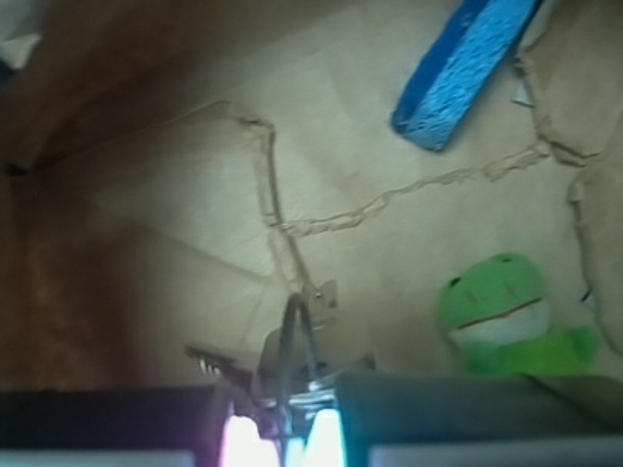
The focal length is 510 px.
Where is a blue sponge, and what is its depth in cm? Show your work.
Pixel: (482, 42)
Opposite edges: (449, 20), (505, 59)
Span in pixels = √((505 - 449)² + (59 - 20)²) = 68 px
Real span ≈ 2.2 cm
Distance = focal length · real span / span in pixels = 510 · 2.2 / 68 = 16.5 cm
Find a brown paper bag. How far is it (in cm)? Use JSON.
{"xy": [104, 172], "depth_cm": 19.8}
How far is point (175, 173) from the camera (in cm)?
19.4
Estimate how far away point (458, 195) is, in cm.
18.5
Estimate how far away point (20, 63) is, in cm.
11.5
